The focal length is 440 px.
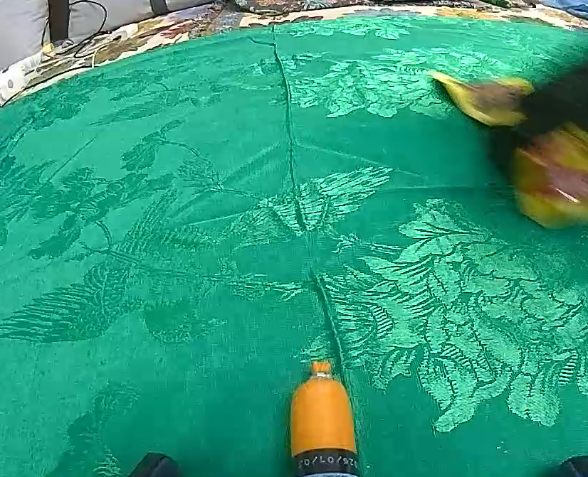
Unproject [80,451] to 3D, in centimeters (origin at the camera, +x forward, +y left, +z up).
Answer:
(11.4, 7.0, -6.2)

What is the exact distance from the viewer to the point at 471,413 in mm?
108

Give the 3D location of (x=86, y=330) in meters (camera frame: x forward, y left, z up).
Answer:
(0.150, 0.080, -0.031)

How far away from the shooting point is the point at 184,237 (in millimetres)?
182

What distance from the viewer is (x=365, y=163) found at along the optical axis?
0.678 ft

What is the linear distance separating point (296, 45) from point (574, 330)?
33.4 cm

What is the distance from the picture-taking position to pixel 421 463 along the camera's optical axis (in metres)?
0.099

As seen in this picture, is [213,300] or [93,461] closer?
[93,461]

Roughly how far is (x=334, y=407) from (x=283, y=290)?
0.179 feet

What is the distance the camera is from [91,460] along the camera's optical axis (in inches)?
4.40

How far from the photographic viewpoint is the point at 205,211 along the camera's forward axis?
19.3 centimetres

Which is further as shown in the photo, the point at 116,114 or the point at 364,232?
the point at 116,114

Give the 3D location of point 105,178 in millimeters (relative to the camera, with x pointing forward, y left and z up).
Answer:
(233, 107, 38)

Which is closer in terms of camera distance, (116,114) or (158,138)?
(158,138)

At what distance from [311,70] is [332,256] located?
0.660 feet

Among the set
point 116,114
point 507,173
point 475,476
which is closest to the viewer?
point 475,476

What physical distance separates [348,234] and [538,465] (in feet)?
0.355

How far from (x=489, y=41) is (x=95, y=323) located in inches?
16.00

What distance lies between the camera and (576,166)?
0.515ft

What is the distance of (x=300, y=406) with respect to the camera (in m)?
0.108

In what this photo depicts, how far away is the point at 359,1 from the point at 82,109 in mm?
679

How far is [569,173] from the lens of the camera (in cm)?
15.6

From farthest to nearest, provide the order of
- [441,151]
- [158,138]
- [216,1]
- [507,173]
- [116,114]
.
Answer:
1. [216,1]
2. [116,114]
3. [158,138]
4. [441,151]
5. [507,173]
